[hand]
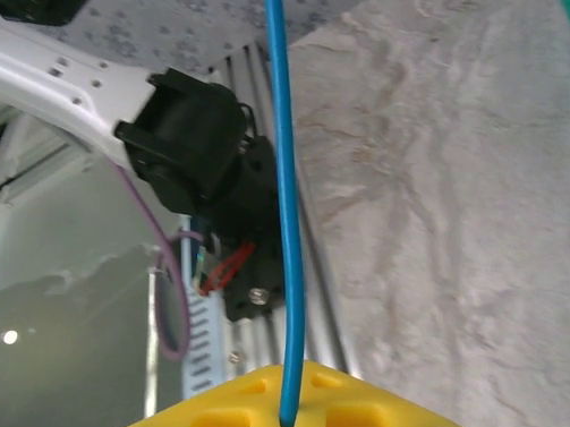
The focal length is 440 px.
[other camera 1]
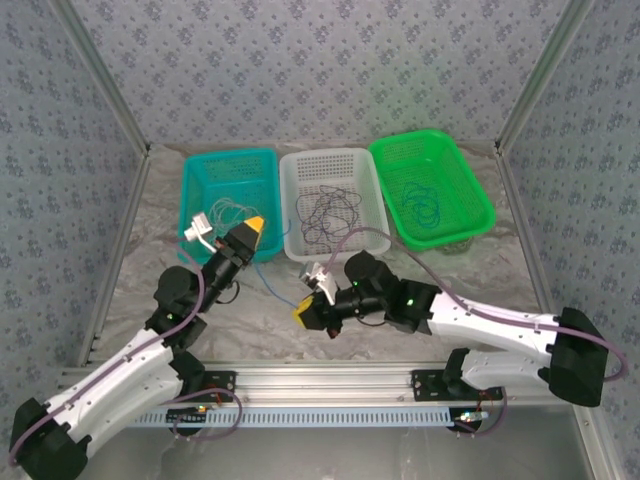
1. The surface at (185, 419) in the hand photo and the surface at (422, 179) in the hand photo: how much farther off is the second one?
About 28.2 cm
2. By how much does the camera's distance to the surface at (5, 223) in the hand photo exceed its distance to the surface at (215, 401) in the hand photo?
About 62.1 cm
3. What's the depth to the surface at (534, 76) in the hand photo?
About 35.2 cm
